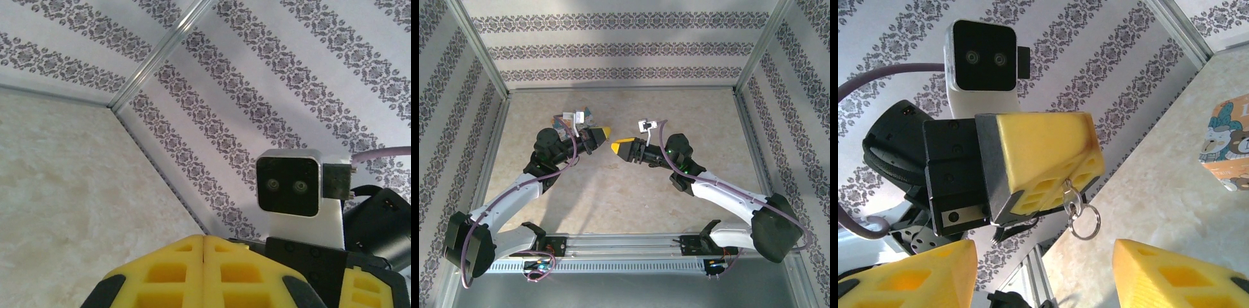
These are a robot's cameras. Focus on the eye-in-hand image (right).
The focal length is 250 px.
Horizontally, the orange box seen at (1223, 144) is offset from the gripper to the right.
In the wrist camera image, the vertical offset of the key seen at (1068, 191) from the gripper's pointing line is 0.5cm up.
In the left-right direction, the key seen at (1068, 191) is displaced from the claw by 1.2cm right.
